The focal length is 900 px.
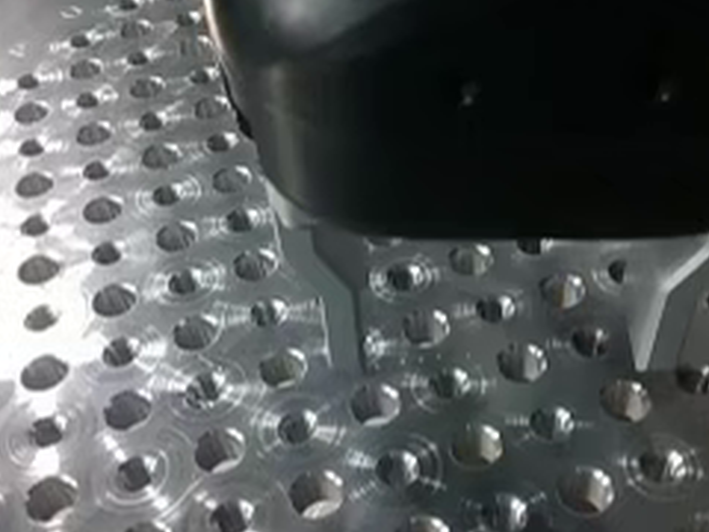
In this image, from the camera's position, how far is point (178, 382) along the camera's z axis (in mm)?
170

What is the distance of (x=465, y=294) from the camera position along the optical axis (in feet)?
0.580

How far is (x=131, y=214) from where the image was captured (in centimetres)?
20.4

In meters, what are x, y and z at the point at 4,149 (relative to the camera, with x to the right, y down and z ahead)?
(-0.083, -0.027, 0.225)

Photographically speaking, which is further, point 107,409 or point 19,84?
point 19,84

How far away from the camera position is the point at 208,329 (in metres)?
0.179

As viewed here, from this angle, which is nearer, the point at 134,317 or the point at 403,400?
the point at 403,400

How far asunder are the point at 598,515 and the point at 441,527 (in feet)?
0.084

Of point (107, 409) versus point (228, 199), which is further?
point (228, 199)

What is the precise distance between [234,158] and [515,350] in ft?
0.280

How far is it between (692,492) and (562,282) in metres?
0.050

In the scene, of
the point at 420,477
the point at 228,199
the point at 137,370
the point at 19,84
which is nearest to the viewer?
the point at 420,477

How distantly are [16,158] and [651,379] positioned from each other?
6.10 inches

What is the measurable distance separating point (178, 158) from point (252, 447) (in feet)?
0.278

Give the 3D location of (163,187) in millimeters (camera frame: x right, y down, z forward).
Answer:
(-43, -18, 210)

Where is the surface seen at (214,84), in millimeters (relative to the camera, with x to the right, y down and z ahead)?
(-35, -46, 235)

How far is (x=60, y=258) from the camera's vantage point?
0.197m

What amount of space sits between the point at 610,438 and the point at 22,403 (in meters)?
0.107

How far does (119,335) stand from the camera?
180mm

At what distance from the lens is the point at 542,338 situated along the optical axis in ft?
0.547

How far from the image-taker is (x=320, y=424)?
0.524ft

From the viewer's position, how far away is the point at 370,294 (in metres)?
0.180

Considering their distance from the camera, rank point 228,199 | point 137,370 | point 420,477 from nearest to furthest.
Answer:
point 420,477 → point 137,370 → point 228,199
